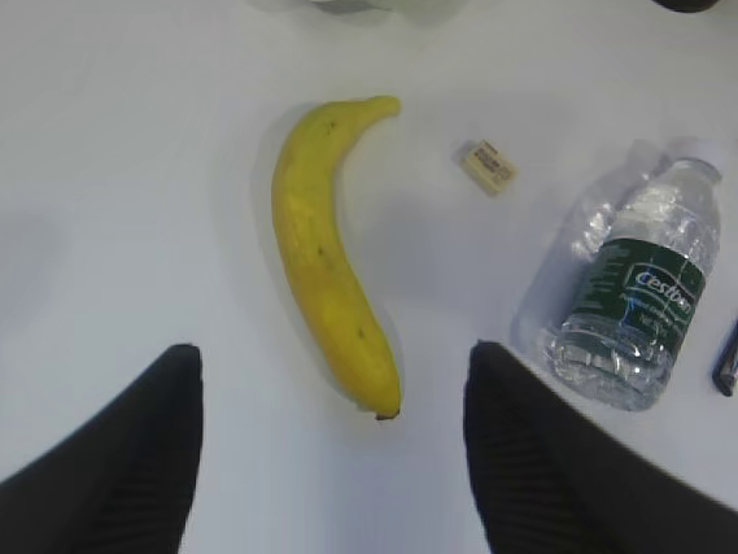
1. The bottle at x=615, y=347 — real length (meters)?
around 0.171 m
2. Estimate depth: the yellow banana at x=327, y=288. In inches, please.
Looks like 13.4 in.
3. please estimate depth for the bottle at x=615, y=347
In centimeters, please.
33.6 cm from the camera.
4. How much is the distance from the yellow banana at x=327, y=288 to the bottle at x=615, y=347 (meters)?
About 0.153 m, straight-line.
